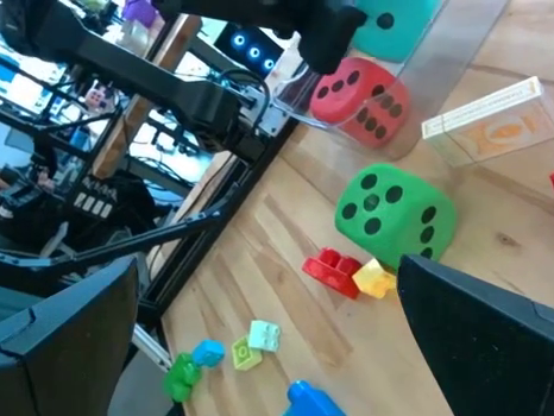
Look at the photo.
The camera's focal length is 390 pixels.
Need to know how long the small green brick at [183, 376] is before moving on.
Probably 0.063 m.
